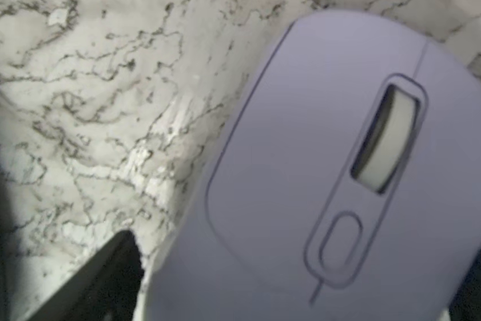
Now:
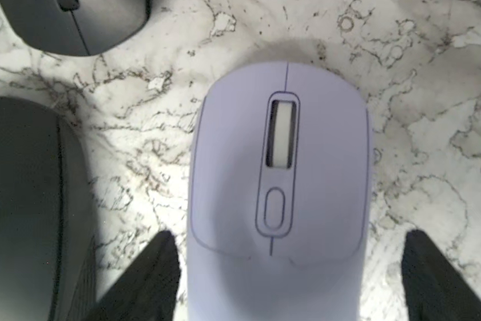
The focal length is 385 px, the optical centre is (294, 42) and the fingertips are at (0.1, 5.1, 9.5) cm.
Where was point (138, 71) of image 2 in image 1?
[33, 1]
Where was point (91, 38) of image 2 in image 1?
out of view
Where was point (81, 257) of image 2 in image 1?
out of view
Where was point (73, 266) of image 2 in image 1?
out of view
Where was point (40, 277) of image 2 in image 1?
out of view
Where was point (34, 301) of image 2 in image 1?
out of view
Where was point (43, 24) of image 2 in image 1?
out of view
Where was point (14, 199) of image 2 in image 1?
out of view
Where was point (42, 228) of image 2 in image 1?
out of view
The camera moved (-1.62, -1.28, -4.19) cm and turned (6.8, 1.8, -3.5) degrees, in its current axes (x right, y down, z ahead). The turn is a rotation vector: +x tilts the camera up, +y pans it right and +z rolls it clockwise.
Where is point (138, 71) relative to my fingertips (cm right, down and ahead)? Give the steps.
Same point in image 1: (33, 1)
Lens distortion: small
With the camera's turn undone = (33, 1) rotated by (-6.8, -1.8, 3.5) degrees = (19, 30)
Shift in x = 19 - 138 = -119 px
Pixels from centre = 19 - 294 = -275 px
Depth = (focal length * move right - pixels from centre * move ahead) / shift = (385 * (-1.62) - (-275) * (-4.19)) / (-119) = (-623.7 - 1152.25) / (-119) = -1775.95 / (-119) = 14.9 cm
Right of the camera = (x - centre x) * depth / focal length = (138 - 294) * 14.9 / 385 = -6.0 cm
Down from the camera = (y - centre y) * depth / focal length = (71 - 42) * 14.9 / 385 = 1.1 cm
Offset = (right, down, depth) - fingertips = (-6.0, 1.1, 14.9) - (0.1, 5.1, 9.5) = (-6.1, -4.0, 5.4) cm
Would the fingertips close on that exact spot? no
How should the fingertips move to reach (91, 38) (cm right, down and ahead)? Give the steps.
Same point in image 1: out of view, so can't triangulate
Depth: about 13.4 cm
Right of the camera = (x - centre x) * depth / focal length = (91 - 294) * 13.4 / 385 = -7.1 cm
Down from the camera = (y - centre y) * depth / focal length = (38 - 42) * 13.4 / 385 = -0.1 cm
Offset = (right, down, depth) - fingertips = (-7.1, -0.1, 13.4) - (0.1, 5.1, 9.5) = (-7.2, -5.2, 3.9) cm
Would the fingertips close on that exact spot? no
